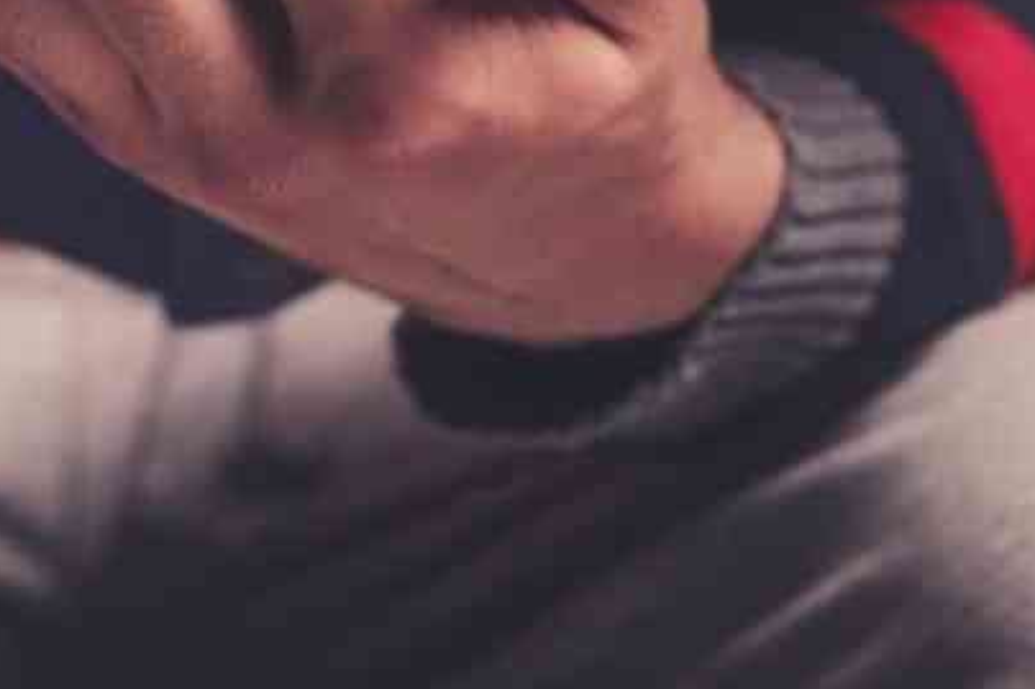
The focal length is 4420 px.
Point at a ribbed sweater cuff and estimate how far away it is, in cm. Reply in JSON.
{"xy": [736, 324], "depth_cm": 74.1}
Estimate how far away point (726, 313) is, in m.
0.738
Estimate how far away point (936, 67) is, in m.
0.783
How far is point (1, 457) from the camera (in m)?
0.868
